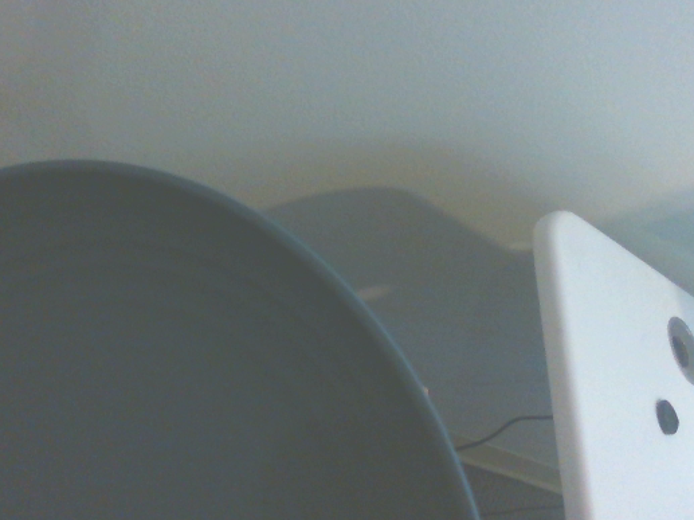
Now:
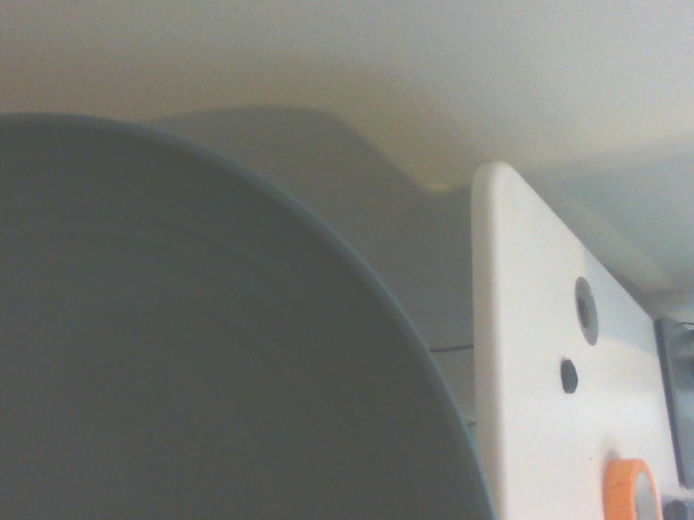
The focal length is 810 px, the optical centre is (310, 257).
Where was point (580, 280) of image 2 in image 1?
[674, 319]
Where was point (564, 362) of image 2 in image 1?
[660, 403]
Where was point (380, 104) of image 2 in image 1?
[441, 173]
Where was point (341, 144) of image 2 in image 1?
[414, 216]
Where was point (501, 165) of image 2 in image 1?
[561, 214]
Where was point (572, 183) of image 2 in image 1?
[656, 225]
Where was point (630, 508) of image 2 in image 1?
out of view
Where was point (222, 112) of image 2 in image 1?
[298, 201]
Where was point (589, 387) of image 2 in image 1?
out of view
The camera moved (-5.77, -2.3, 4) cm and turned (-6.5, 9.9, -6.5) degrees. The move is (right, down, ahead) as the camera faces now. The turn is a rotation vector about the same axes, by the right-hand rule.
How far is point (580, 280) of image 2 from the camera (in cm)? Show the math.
Match in image 1: (674, 319)
Lens distortion: small
With the camera's turn undone = (674, 319) rotated by (6.5, -9.9, 6.5) degrees = (512, 257)
Parallax in x = 512 − 580 = -68 px
Pixels from centre = 512 − 310 = 202 px
Depth = (focal length × move right − pixels from centre × move ahead) / parallax = (810 × (-5.77) − 202 × 4) / (-68) = (-4673.7 − 808) / (-68) = -5481.7 / (-68) = 80.6 cm
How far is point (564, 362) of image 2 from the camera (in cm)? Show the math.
Match in image 1: (660, 403)
Lens distortion: small
With the camera's turn undone = (660, 403) rotated by (6.5, -9.9, 6.5) degrees = (488, 333)
Parallax in x = 488 − 564 = -76 px
Pixels from centre = 488 − 310 = 178 px
Depth = (focal length × move right − pixels from centre × move ahead) / parallax = (810 × (-5.77) − 178 × 4) / (-76) = (-4673.7 − 712) / (-76) = -5385.7 / (-76) = 70.9 cm
